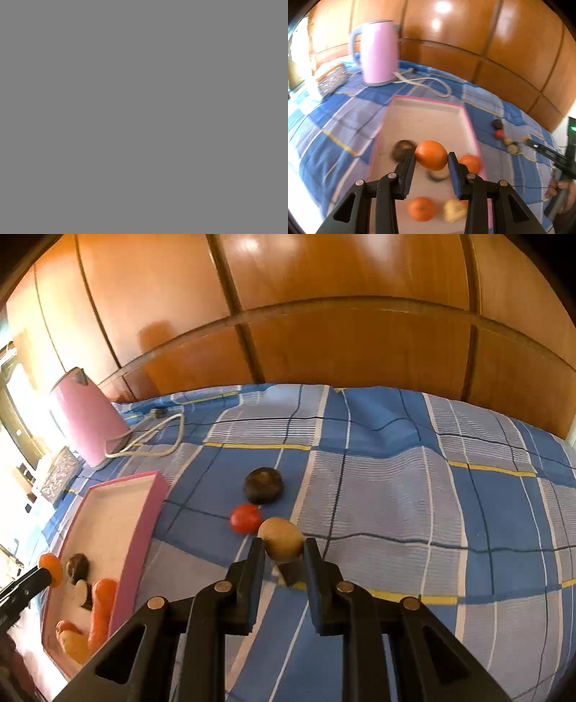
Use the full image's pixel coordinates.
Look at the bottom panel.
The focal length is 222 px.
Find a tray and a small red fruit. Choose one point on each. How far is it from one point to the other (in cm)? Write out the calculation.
Tray: pixel (142, 522), depth ≈ 21.6 cm
Small red fruit: pixel (245, 518), depth ≈ 20.0 cm
Gap in the image plane ≈ 12.9 cm
Depth gap = 21.6 - 20.0 = 1.6 cm
Distance = sqrt(gap in the image plane^2 + depth gap^2) = sqrt(12.9^2 + 1.6^2) = 13.0 cm
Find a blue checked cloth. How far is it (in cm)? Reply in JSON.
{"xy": [432, 504], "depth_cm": 17.3}
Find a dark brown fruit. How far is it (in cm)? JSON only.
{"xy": [263, 485], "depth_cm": 22.2}
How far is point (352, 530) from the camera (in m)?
0.187
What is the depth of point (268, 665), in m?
0.125
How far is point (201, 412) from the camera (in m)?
0.398
